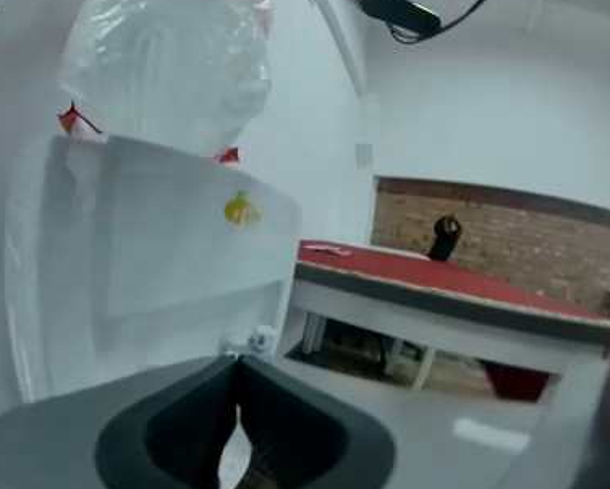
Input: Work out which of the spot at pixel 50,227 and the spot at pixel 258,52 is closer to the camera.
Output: The spot at pixel 50,227 is nearer.
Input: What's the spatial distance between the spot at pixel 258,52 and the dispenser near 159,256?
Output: About 24.7 cm, straight-line.
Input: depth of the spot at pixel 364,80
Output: Approximately 202.8 cm.
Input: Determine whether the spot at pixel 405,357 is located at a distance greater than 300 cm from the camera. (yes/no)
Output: No
